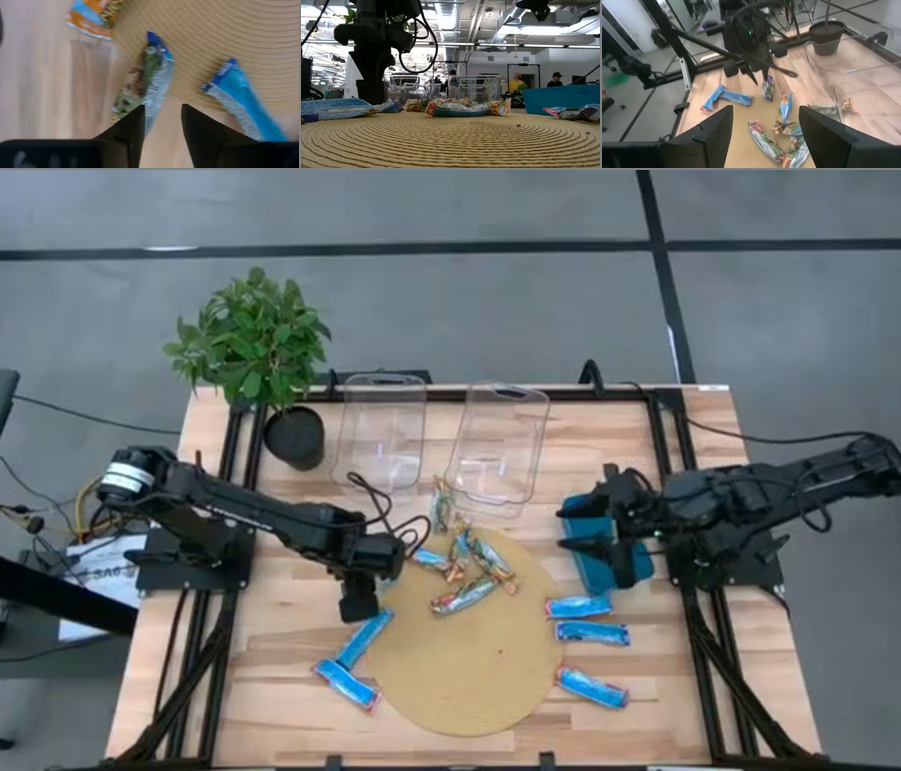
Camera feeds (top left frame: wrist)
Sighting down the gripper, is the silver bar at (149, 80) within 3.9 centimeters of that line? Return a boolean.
true

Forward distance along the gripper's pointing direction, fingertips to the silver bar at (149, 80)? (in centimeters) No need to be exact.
3

